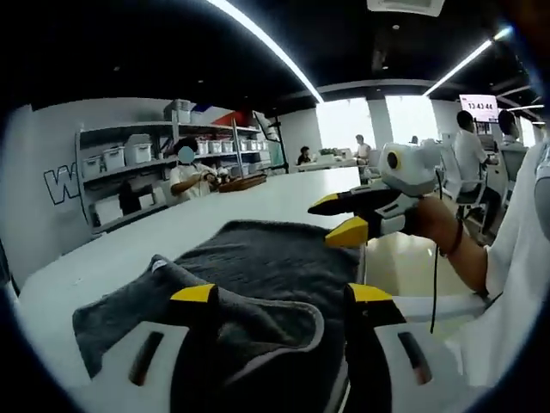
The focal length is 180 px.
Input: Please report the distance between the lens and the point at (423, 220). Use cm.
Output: ~19 cm
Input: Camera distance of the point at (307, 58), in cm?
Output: ~260 cm
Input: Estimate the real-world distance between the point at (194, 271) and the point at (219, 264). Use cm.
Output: ~5 cm
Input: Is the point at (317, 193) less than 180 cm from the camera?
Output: Yep
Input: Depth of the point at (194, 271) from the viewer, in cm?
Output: ~28 cm
